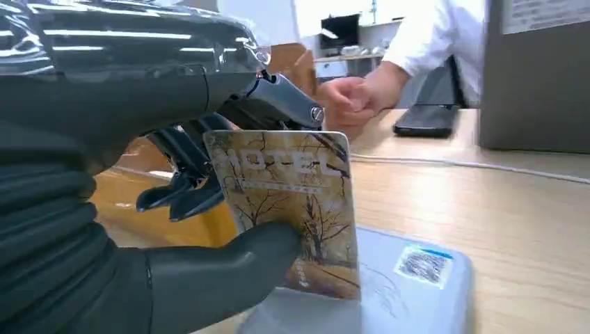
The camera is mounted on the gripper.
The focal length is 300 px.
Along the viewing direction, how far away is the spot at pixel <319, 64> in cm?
288 cm
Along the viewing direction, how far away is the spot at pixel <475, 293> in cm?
15 cm
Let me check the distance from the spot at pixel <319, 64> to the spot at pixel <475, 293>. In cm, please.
294 cm
